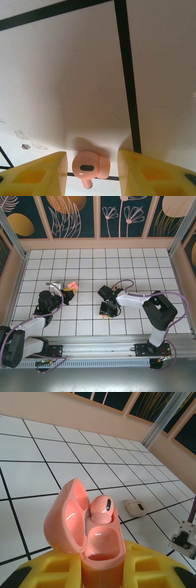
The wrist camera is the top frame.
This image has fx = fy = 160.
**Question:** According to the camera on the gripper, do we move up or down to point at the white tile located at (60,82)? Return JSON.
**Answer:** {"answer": "up"}

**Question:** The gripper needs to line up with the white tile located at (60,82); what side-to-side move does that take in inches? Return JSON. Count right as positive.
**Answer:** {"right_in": -0.6}

